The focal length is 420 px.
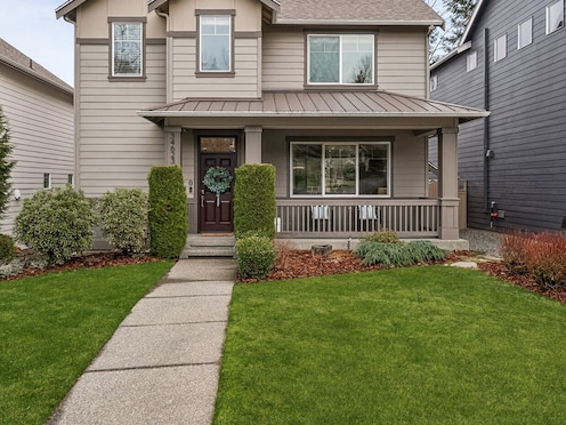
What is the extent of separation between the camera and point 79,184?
427 inches

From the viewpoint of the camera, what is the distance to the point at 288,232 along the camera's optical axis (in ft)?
33.4

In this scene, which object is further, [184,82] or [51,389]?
[184,82]

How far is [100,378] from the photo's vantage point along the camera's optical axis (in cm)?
384

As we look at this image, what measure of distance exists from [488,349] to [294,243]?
5928 millimetres

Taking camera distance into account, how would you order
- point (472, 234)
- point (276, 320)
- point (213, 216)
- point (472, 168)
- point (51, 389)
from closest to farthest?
1. point (51, 389)
2. point (276, 320)
3. point (213, 216)
4. point (472, 234)
5. point (472, 168)

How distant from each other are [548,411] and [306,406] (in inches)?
69.9

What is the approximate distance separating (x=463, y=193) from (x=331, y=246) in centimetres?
920

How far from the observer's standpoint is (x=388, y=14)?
11571mm

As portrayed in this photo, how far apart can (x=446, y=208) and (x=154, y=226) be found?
6.72 m

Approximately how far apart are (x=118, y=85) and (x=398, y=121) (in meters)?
7.19

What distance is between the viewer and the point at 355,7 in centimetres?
1206

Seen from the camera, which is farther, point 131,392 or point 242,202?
point 242,202

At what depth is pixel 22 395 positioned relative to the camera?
346 centimetres

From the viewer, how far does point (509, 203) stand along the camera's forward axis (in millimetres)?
13957

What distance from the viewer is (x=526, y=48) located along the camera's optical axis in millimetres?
12944

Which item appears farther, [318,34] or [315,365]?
[318,34]

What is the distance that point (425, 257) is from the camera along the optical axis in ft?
28.8

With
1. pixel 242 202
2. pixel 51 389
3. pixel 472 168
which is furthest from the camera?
pixel 472 168

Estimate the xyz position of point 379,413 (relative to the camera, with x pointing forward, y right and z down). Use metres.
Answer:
(3.21, 0.70, 1.46)

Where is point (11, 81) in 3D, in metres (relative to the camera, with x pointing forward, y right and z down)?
(12.01, -7.93, -3.83)

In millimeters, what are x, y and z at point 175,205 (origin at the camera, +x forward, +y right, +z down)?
(9108, -2336, -168)

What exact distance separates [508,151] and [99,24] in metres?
12.9
